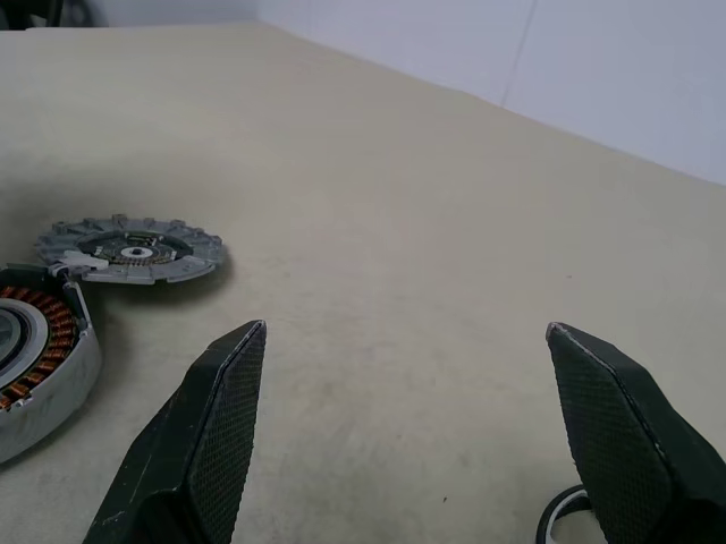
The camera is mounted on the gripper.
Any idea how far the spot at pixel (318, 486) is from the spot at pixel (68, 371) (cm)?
around 9.6 centimeters
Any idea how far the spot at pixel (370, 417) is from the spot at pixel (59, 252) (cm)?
around 16.4 centimeters
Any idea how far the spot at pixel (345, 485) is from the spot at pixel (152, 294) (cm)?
around 13.4 centimeters
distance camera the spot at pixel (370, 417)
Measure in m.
around 0.178 meters
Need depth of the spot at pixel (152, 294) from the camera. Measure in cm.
around 22.2 centimeters
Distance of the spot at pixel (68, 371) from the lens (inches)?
around 6.1 inches
